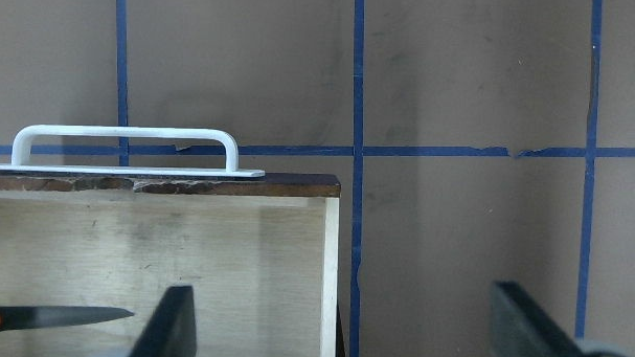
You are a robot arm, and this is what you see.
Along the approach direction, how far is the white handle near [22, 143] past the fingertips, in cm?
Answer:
20.2 centimetres.
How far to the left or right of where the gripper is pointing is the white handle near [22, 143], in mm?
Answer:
220 millimetres left.
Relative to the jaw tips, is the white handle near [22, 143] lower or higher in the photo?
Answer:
Higher.
